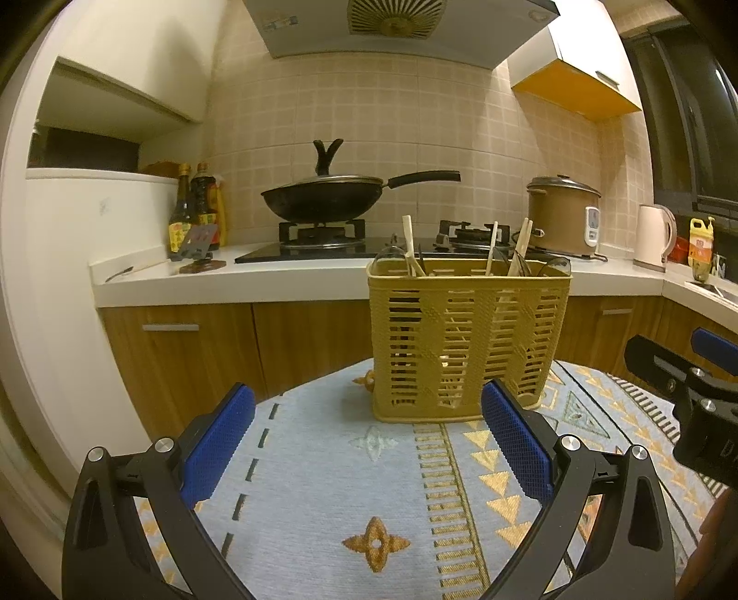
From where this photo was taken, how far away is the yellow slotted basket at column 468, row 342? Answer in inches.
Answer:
8.9
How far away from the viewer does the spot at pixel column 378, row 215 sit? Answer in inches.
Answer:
38.1
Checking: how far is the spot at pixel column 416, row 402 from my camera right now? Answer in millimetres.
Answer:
253
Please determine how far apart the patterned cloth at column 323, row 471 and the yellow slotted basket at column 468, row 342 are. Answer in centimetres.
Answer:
16.3
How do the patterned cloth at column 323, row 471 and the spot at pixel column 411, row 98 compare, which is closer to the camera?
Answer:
patterned cloth at column 323, row 471
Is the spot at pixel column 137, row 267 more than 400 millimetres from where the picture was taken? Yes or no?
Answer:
yes
